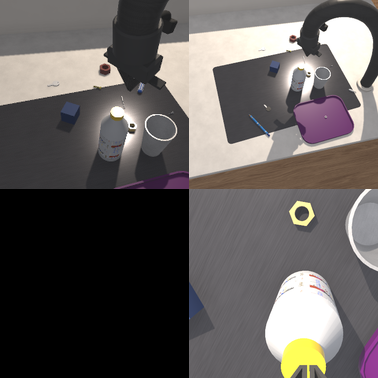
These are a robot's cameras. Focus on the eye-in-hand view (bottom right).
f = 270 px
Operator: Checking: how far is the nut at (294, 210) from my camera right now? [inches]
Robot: 12.1in
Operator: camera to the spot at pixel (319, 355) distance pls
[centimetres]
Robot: 17.5cm
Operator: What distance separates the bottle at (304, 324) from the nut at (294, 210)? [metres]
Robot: 0.155m
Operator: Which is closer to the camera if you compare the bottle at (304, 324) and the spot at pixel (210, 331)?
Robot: The bottle at (304, 324)
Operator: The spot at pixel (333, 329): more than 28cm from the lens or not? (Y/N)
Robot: N
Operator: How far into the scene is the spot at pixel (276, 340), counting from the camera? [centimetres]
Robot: 21.0cm
